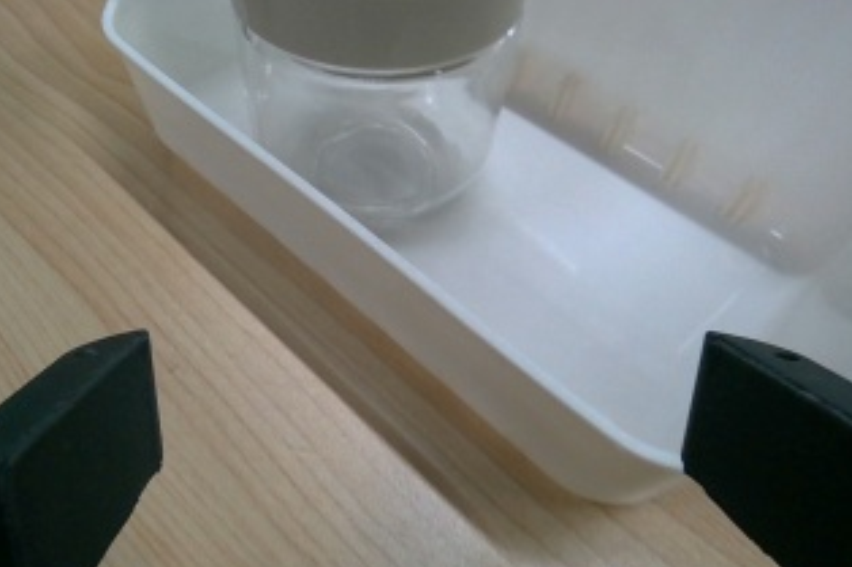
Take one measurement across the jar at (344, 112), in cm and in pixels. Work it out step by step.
Actual size ≈ 7.3 cm
Edge pixels: (250, 112), (497, 112)
Size in the image = 497 - 250 = 247 px
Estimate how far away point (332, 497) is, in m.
0.157
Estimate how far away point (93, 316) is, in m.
0.187
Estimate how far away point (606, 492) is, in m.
0.139
